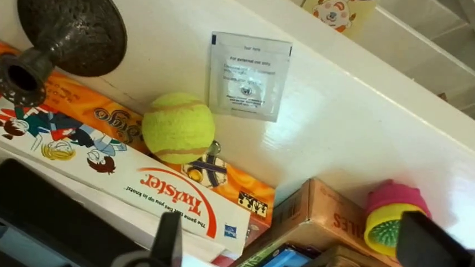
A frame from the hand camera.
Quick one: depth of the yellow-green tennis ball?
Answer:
From the look of it, the yellow-green tennis ball is 0.325 m from the camera.
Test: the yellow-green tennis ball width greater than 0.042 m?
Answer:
yes
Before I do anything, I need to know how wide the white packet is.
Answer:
Edge to edge, the white packet spans 0.062 m.
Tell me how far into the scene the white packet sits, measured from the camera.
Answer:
From the look of it, the white packet is 0.325 m from the camera.
